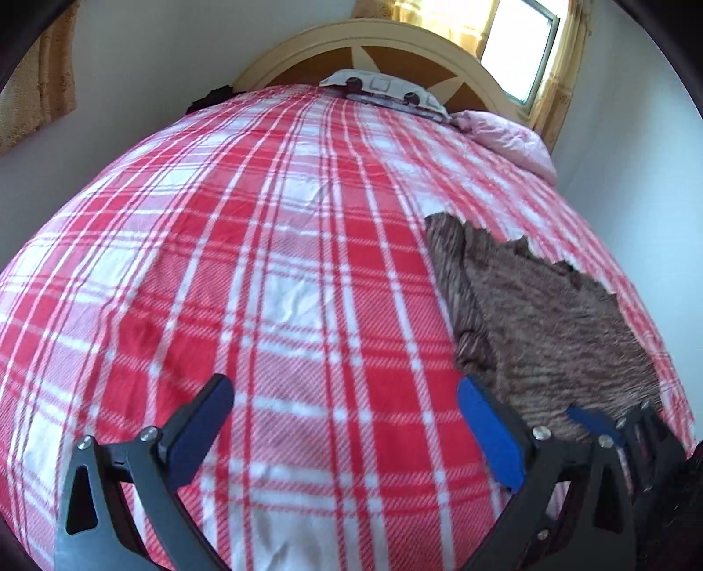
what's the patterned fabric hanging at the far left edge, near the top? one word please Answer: curtain
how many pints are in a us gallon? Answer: there are 8 pints in a us gallon.
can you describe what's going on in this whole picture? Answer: a bed with a red and white plaid cover fills most of the view, with a rounded headboard and pillows at the far end. a rumpled grey-brown piece of fabric lies on the right side of the bed, and there's a window with patterned curtains behind it. black gripper parts with blue pads show along the bottom edge.
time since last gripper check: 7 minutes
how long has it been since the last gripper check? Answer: it's been 7 minutes since the last gripper check.
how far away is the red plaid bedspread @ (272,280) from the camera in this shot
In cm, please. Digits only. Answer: 19.9
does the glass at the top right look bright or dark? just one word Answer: bright
